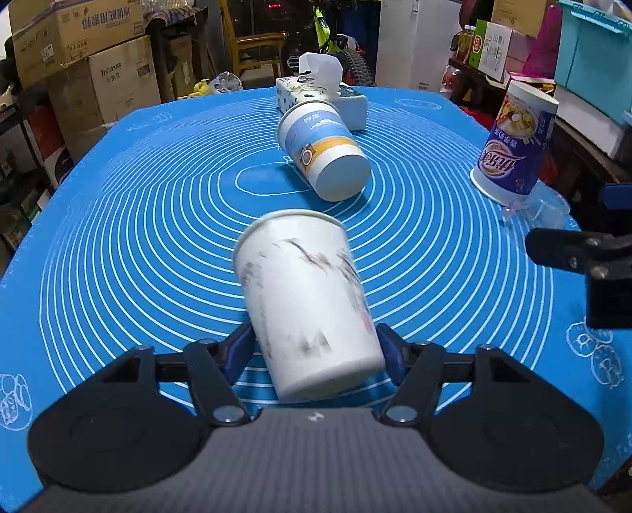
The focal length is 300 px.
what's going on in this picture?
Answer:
a black gripper is around a scuffed white paper cup over a blue mat, with other cups, a tissue box and cluttered storage behind it.
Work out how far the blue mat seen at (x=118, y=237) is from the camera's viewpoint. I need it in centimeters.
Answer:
23 centimetres from the camera.
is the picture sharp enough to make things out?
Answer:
yes, the main objects on the table look clear and well lit.
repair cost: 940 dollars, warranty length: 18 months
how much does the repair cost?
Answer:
the repair costs 940 dollars.
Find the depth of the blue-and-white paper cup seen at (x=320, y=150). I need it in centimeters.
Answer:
22 centimetres.
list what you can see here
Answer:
paper cups, tissue box, blue mat, cardboard boxes, black gripper, wooden chair
